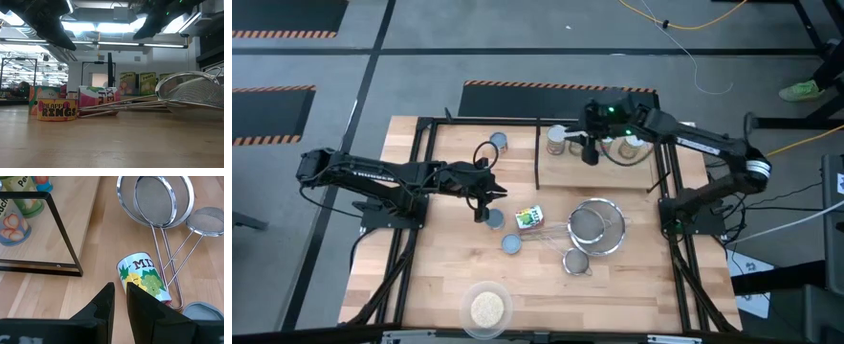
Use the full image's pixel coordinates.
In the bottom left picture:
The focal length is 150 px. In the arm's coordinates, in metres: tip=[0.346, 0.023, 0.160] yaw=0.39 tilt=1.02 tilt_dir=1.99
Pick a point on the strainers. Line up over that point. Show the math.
Strainers: at (156, 199)
Where the gripper would land: (116, 338)
Error right in the image ≈ 0.097 m
Error up in the image ≈ 0.262 m
Image right, in the arm's axes = (cos(yaw), sin(yaw)) = (cos(0.39), sin(0.39)) = (0.925, 0.380)
Image up, in the arm's axes = (-sin(yaw), cos(yaw)) = (-0.380, 0.925)
Move = error right × image right + error up × image up = 0.097 × (0.925, 0.380) + 0.262 × (-0.380, 0.925) = (-0.010, 0.279) m
New position = tip + move = (0.346, 0.023) + (-0.010, 0.279) = (0.336, 0.302) m
Distance to move = √((-0.010)² + 0.279²) = 0.279 m
Lined up to begin with (within 0.02 m)? 0.279 ≥ 0.02, so no
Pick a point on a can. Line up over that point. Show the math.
Can: at (145, 279)
Where the gripper would land: (116, 338)
Error right in the image ≈ 0.044 m
Error up in the image ≈ 0.066 m
Image right, in the arm's axes = (cos(yaw), sin(yaw)) = (cos(0.39), sin(0.39)) = (0.925, 0.380)
Image up, in the arm's axes = (-sin(yaw), cos(yaw)) = (-0.380, 0.925)
Move = error right × image right + error up × image up = 0.044 × (0.925, 0.380) + 0.066 × (-0.380, 0.925) = (0.016, 0.078) m
New position = tip + move = (0.346, 0.023) + (0.016, 0.078) = (0.362, 0.101) m
Distance to move = √(0.016² + 0.078²) = 0.080 m
Lined up to begin with (within 0.02 m)? 0.080 ≥ 0.02, so no
